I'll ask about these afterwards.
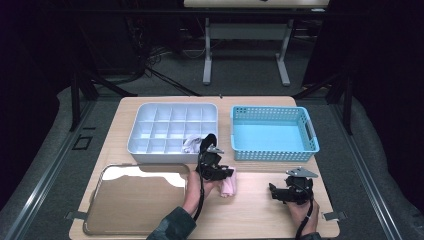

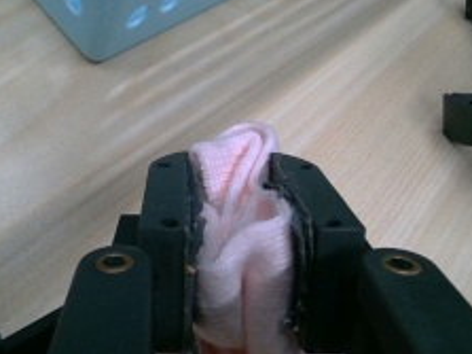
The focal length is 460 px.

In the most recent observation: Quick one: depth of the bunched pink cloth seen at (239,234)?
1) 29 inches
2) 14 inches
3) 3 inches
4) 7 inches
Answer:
3
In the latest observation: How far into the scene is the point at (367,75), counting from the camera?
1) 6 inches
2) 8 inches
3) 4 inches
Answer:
2
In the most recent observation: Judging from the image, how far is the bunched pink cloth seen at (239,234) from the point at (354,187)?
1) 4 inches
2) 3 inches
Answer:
1
